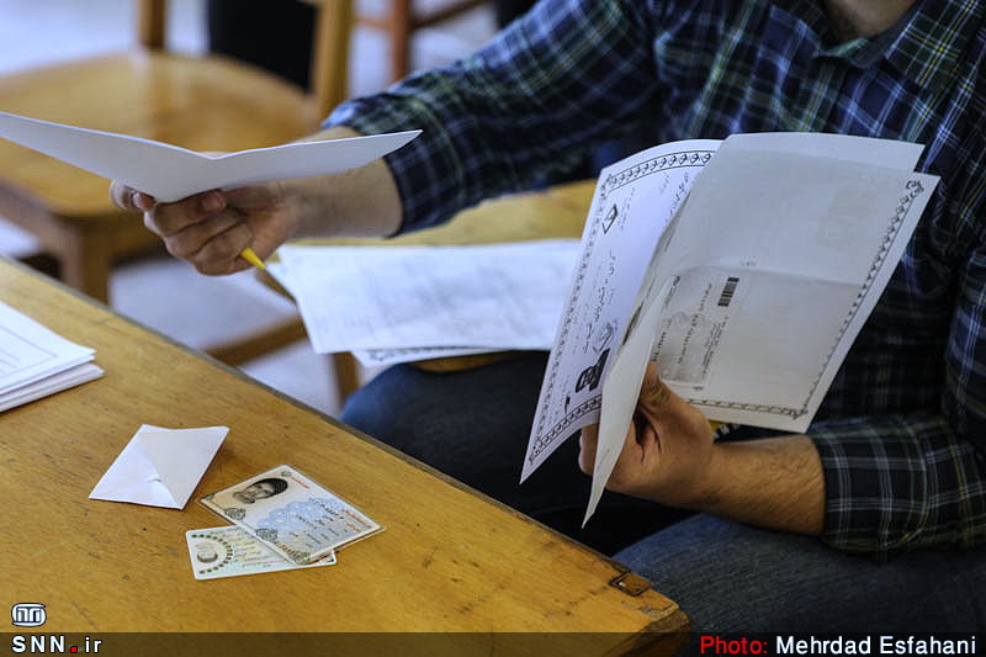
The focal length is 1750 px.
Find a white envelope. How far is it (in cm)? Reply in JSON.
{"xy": [160, 466], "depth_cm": 99.6}
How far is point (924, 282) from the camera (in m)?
1.22
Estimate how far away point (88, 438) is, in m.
1.03
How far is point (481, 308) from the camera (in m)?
1.36
